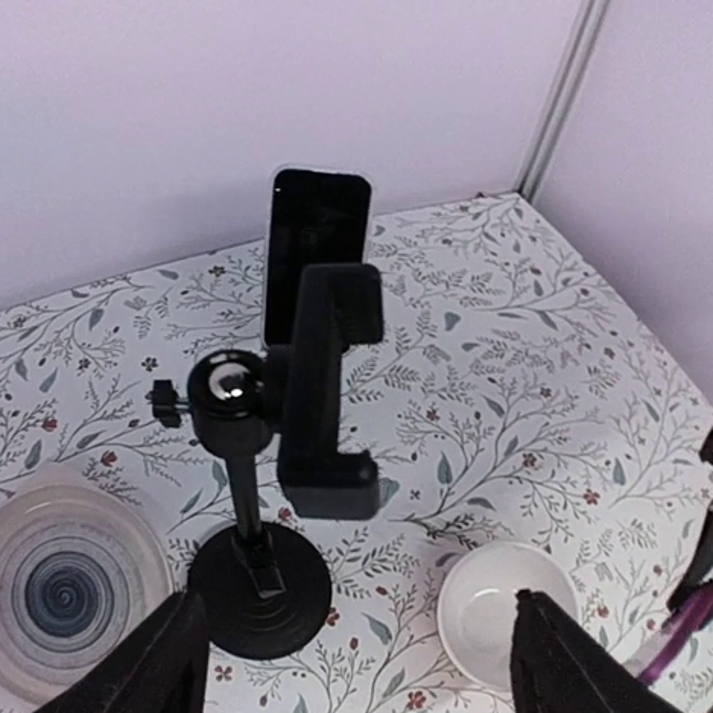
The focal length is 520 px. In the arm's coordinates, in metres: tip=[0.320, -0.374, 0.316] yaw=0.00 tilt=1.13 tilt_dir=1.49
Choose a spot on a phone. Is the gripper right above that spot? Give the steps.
Phone: at (320, 209)
Where the gripper would land: (287, 684)
Offset right in the image ≈ -0.010 m, after correcting for the viewing angle (in raw pixels, the point is right of the landing spot)
Offset up in the image ≈ 0.287 m
Image right, in the arm's axes = (cos(yaw), sin(yaw)) = (cos(0.00), sin(0.00)) = (1.000, 0.000)
Image up, in the arm's axes = (-sin(yaw), cos(yaw)) = (0.000, 1.000)
Move = offset right * image right + offset up * image up = -0.010 * (1.000, 0.000) + 0.287 * (0.000, 1.000) = (-0.010, 0.287) m
New position = tip + move = (0.320, -0.374) + (-0.010, 0.287) = (0.310, -0.087) m
Distance to move = sqrt((-0.010)^2 + 0.287^2) = 0.287 m
Lined up (within 0.02 m)? 0.287 >= 0.02, so no
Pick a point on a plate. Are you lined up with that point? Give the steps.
Plate: at (478, 596)
Where the gripper would land: (287, 684)
Offset right in the image ≈ 0.146 m
Offset up in the image ≈ 0.070 m
Image right, in the arm's axes = (cos(yaw), sin(yaw)) = (cos(0.00), sin(0.00)) = (1.000, 0.000)
Image up, in the arm's axes = (-sin(yaw), cos(yaw)) = (0.000, 1.000)
Move = offset right * image right + offset up * image up = 0.146 * (1.000, 0.000) + 0.070 * (0.000, 1.000) = (0.146, 0.070) m
New position = tip + move = (0.320, -0.374) + (0.146, 0.070) = (0.466, -0.304) m
Distance to move = sqrt(0.146^2 + 0.070^2) = 0.162 m
Lined up (within 0.02 m)? 0.162 >= 0.02, so no
